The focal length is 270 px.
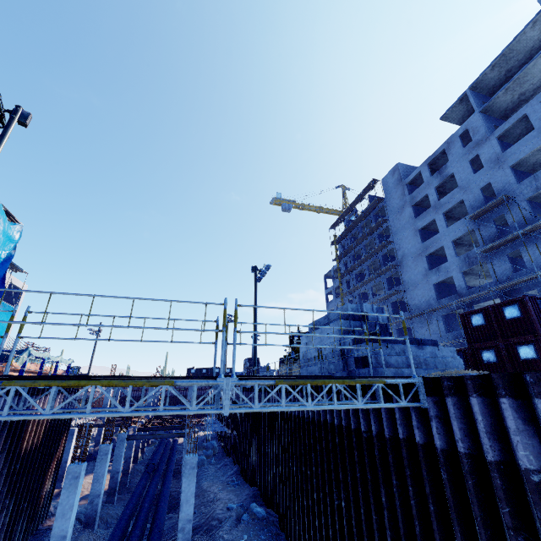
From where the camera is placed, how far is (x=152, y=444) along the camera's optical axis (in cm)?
3972

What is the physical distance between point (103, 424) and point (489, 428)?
35381mm

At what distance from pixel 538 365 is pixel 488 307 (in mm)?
4489

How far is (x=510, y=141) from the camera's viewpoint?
2948 cm

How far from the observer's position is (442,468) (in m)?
5.00

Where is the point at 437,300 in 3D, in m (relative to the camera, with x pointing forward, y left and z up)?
(33.31, -20.56, -3.70)

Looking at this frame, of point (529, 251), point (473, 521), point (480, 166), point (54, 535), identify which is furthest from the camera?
point (480, 166)

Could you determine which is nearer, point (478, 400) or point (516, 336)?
point (478, 400)

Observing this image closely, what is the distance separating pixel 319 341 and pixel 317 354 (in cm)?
62

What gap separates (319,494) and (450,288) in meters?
34.2

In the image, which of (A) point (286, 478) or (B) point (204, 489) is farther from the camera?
(B) point (204, 489)

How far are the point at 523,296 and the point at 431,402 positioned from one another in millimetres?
18074

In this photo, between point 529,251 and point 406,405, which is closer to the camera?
point 406,405

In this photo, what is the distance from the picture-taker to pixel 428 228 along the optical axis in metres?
38.0

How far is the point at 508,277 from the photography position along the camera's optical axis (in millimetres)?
25891

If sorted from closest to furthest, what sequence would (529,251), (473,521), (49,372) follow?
1. (473,521)
2. (49,372)
3. (529,251)

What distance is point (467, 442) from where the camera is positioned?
4672 mm

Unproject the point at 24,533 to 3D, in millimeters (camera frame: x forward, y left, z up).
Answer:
(13531, 12284, -13172)

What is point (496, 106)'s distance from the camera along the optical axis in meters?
30.0

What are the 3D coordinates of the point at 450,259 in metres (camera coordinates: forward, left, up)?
(32.00, -21.35, 1.25)

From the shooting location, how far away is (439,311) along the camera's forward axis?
107ft

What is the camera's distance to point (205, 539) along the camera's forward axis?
12438 millimetres

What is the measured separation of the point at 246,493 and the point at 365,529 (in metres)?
12.0
